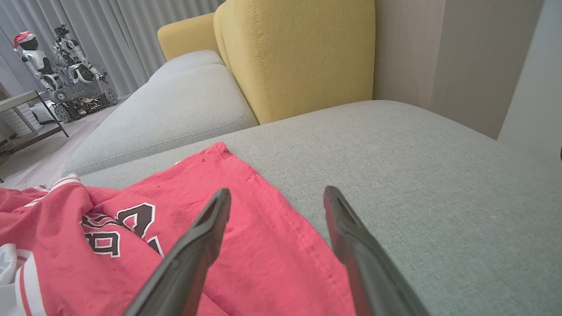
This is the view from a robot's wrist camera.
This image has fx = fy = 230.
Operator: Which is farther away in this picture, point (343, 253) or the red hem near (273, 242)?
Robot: the red hem near (273, 242)
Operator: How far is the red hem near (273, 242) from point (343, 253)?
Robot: 13.4 cm
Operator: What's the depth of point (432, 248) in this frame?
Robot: 19.2 cm
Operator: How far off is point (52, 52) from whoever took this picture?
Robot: 288.6 cm
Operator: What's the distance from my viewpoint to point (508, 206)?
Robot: 21.5 cm
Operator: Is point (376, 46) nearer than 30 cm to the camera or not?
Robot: no
